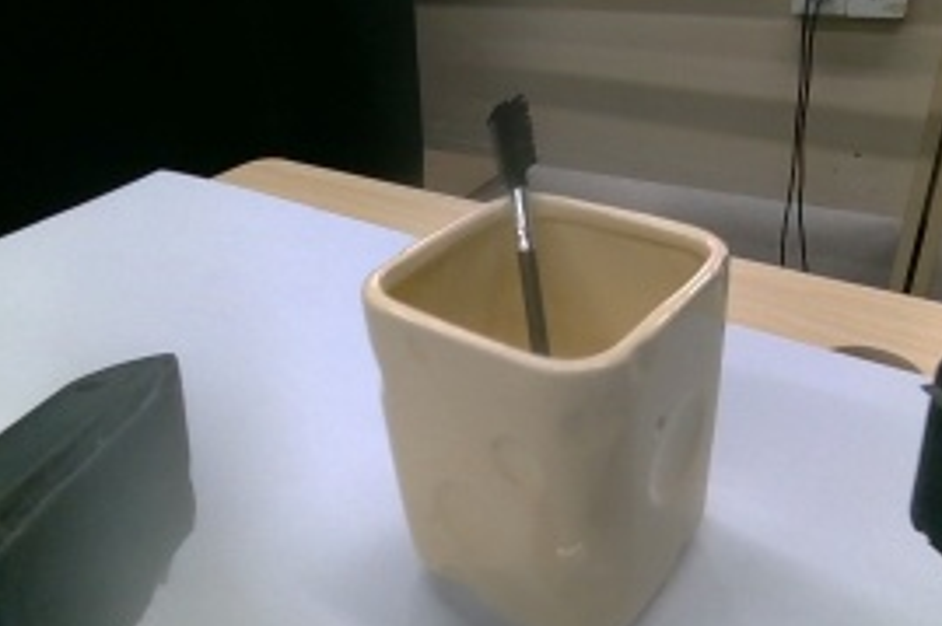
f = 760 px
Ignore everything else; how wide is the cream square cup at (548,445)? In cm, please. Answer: Around 9.5 centimetres across.
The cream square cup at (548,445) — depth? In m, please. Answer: Maybe 0.179 metres.
